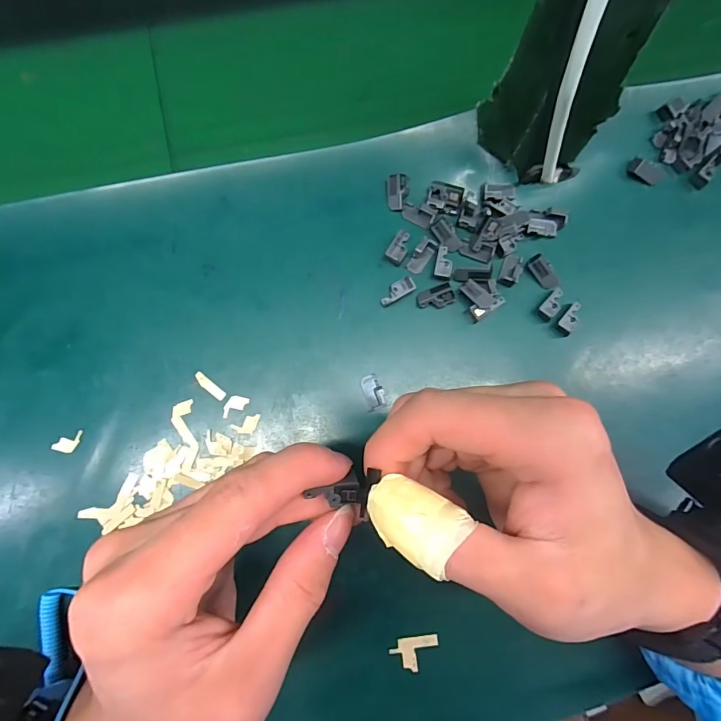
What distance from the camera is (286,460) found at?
14.3cm

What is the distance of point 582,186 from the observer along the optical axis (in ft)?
0.913

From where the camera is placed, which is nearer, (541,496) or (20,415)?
(541,496)

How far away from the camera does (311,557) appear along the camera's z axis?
5.90 inches

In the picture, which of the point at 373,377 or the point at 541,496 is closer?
the point at 541,496

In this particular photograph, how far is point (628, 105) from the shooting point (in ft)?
0.938

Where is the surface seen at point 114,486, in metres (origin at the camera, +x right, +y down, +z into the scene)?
(-0.142, 0.073, 0.243)

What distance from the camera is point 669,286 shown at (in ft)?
0.904

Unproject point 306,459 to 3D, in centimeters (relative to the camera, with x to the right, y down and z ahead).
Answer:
(-1.9, 3.4, 14.7)

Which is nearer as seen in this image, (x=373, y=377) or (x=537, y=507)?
(x=537, y=507)

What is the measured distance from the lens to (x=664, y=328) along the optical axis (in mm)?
270

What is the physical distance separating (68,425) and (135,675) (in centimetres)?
17.4

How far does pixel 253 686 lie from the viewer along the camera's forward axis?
129 millimetres

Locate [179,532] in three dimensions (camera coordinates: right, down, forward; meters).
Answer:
(-0.054, 0.051, 0.125)

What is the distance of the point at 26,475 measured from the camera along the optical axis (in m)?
0.242

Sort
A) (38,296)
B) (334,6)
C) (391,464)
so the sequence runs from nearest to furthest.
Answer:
1. (391,464)
2. (38,296)
3. (334,6)

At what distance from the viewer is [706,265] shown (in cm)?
28.0

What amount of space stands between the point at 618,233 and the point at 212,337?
0.271 meters

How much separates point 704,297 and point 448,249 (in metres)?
0.171

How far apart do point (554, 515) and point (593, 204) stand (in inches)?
9.07

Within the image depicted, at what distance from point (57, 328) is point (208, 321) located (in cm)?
9.1

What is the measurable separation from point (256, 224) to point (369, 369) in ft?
0.387

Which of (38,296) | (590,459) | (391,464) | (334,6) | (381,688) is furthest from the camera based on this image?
(334,6)
